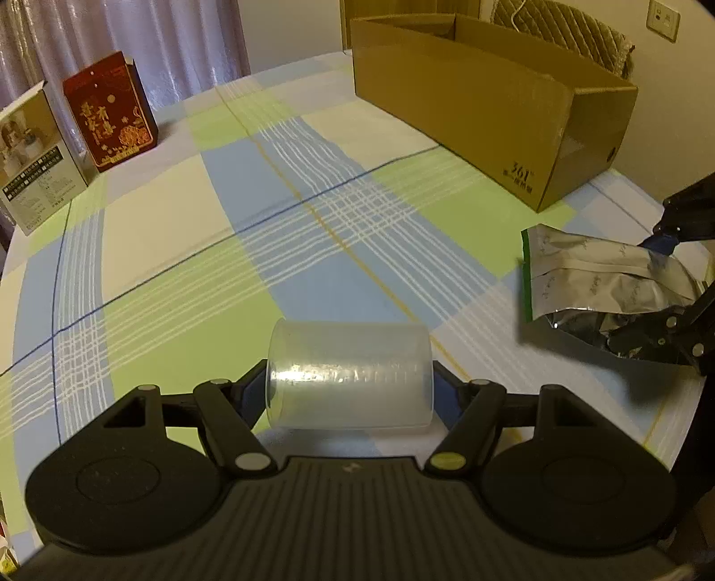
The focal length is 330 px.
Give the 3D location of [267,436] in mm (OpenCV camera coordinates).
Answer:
(-51, 84, 175)

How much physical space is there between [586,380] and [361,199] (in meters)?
0.24

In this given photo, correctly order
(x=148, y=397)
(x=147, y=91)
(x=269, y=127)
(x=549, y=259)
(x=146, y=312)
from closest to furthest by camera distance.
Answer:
(x=148, y=397), (x=549, y=259), (x=146, y=312), (x=269, y=127), (x=147, y=91)

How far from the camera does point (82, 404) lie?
0.18 metres

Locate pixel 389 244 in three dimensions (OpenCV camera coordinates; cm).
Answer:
(2.8, -3.6, 26.6)

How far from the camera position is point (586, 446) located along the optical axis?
0.06m

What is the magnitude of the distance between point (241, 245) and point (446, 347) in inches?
7.29

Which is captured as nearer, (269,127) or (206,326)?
(206,326)

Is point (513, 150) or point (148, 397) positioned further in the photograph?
point (513, 150)

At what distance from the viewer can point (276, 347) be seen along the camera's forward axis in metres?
0.13

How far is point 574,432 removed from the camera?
0.201 feet

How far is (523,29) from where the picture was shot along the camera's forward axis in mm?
593

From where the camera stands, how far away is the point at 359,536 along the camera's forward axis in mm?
42

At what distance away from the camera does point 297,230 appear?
28.2cm

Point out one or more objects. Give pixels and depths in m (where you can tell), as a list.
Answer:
- wall socket (663, 18)
- checked tablecloth (178, 250): 0.275 m
- cardboard box (491, 103): 0.256 m
- clear plastic cup (350, 375)

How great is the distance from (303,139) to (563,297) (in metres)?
0.33

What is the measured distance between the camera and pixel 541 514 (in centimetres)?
4.1

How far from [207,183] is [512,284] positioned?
32.0cm
